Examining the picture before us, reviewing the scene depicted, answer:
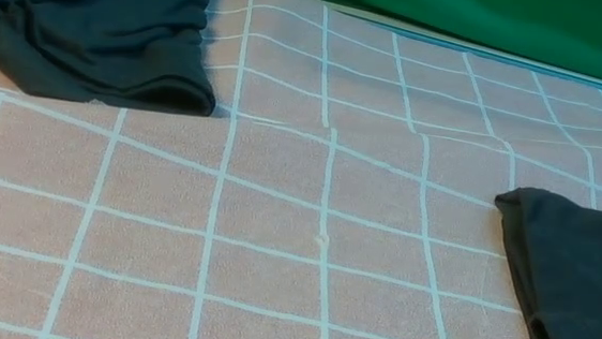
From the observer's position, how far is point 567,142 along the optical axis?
557mm

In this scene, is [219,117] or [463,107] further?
[463,107]

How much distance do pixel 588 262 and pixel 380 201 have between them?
0.320 feet

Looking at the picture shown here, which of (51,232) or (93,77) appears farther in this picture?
(93,77)

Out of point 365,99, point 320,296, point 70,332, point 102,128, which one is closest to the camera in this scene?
point 70,332

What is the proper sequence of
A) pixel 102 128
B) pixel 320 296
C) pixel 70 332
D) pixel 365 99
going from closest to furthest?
1. pixel 70 332
2. pixel 320 296
3. pixel 102 128
4. pixel 365 99

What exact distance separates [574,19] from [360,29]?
5.88 inches

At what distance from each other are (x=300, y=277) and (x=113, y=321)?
8.2 cm

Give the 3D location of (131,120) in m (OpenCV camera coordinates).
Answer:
(-0.078, -0.022, 0.449)

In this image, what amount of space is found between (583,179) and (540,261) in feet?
0.371

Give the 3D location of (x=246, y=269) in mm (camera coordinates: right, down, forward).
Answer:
(-21, 39, 374)

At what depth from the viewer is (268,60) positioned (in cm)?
54.2

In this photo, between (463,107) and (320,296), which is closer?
(320,296)

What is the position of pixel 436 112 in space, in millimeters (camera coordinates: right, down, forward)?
(76, -32, 546)

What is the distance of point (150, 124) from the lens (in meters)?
0.450

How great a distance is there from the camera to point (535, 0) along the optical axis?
65.2 centimetres

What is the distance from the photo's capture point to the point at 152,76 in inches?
18.56

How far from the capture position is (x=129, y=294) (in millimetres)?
343

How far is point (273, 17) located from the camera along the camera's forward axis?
1.962 ft

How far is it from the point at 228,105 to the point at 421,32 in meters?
0.208

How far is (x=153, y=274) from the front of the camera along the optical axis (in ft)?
1.170

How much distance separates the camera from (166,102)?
0.473 metres

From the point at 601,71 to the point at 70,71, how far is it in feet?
1.229
